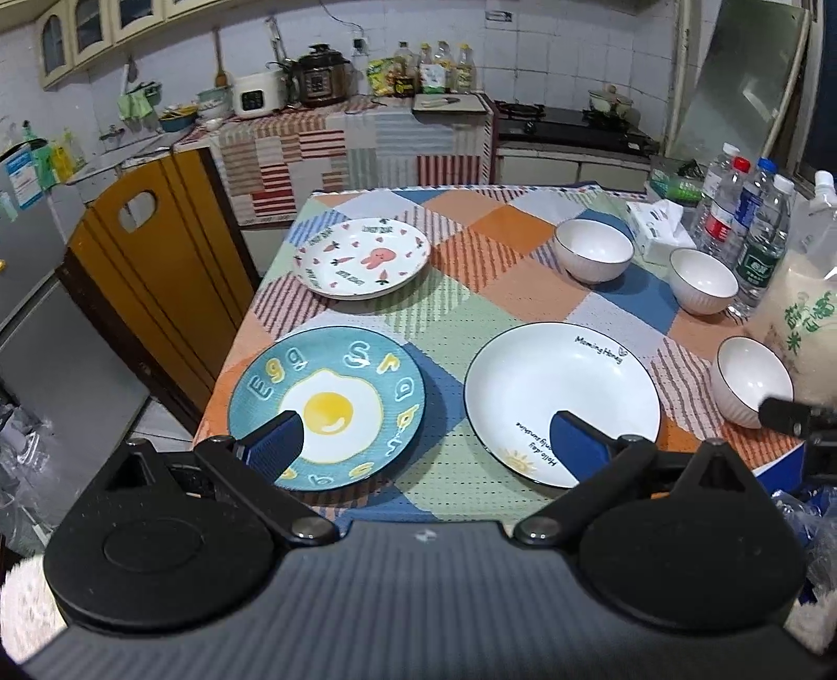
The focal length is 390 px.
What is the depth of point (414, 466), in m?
0.346
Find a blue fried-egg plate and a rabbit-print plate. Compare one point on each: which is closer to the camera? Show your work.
Blue fried-egg plate: at (335, 387), depth ≈ 40.8 cm
Rabbit-print plate: at (362, 257), depth ≈ 58.8 cm
Compare the depths: 40.8 < 58.8
Closer: blue fried-egg plate
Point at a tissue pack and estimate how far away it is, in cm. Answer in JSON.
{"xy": [656, 229], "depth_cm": 55.0}
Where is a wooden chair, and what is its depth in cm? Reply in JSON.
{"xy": [146, 261], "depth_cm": 52.5}
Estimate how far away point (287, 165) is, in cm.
142.6
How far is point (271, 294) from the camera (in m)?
0.542
